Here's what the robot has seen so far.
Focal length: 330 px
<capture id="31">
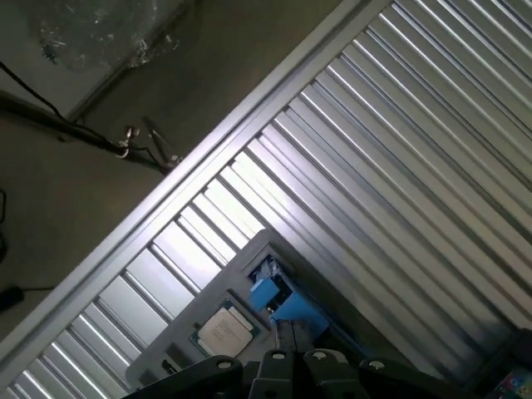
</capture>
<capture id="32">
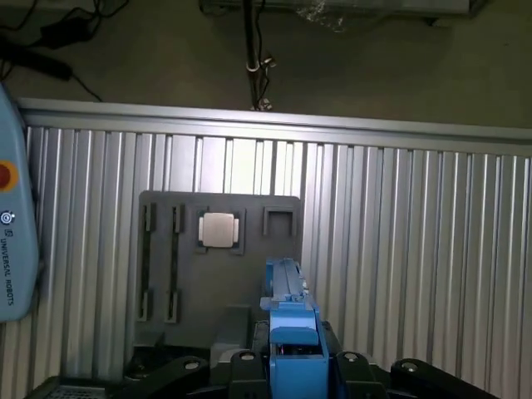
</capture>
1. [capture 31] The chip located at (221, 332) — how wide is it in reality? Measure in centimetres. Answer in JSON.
{"result_cm": 4.8}
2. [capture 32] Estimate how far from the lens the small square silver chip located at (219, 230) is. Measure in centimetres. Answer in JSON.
{"result_cm": 40.2}
